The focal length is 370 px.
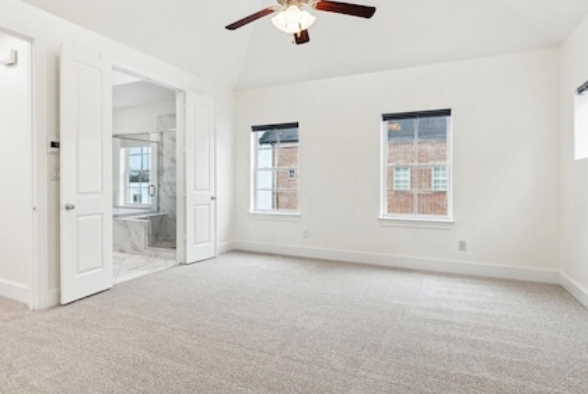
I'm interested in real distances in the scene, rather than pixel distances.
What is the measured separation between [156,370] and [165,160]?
199 inches

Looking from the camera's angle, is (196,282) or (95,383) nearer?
(95,383)

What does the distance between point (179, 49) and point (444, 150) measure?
3.69m

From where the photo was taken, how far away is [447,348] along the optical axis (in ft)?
9.08

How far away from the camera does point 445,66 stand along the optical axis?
16.4 ft

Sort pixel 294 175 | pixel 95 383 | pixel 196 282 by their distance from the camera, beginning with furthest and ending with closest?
pixel 294 175 → pixel 196 282 → pixel 95 383

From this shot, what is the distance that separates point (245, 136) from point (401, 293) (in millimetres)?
3511

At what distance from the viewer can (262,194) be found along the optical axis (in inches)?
245

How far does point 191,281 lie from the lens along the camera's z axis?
4.29 metres

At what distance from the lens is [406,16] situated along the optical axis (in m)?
4.64

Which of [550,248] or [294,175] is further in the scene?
[294,175]

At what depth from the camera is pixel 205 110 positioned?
5.38 m

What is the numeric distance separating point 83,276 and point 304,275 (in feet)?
8.19

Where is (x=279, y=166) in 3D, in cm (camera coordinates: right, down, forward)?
(-28, -50, 609)

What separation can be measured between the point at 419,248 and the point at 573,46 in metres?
2.71

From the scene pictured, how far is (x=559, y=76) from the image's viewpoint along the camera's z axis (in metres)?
4.57

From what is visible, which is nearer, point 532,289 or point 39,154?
point 39,154

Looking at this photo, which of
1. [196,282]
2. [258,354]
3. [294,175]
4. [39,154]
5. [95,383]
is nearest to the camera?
[95,383]

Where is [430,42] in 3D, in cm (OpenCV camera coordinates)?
(165, -191, 483)

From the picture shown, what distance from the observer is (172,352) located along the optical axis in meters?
2.48

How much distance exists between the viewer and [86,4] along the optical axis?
3.40 meters

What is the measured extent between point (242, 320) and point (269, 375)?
0.92 meters

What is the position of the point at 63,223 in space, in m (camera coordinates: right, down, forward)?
(-2.17, 0.25, 3.29)
